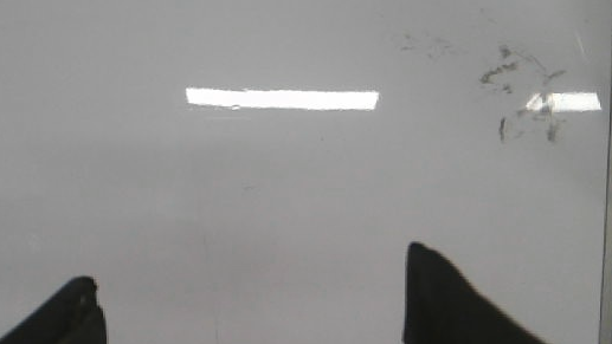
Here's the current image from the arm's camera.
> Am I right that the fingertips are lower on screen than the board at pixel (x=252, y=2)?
Yes.
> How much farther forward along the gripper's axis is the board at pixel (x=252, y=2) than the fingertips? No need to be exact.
0.26 metres in the pointing direction.
